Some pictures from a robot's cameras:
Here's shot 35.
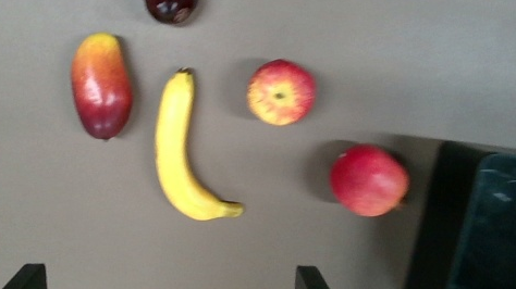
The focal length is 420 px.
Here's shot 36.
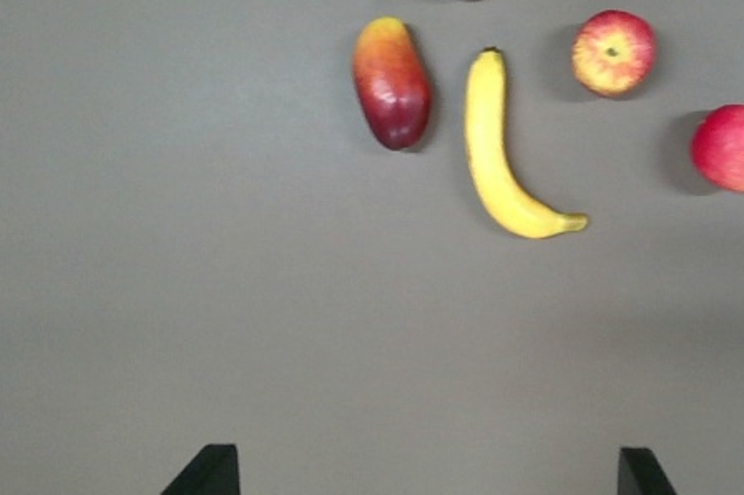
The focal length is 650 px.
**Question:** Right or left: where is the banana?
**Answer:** Right

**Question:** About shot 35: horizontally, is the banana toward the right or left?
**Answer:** Left

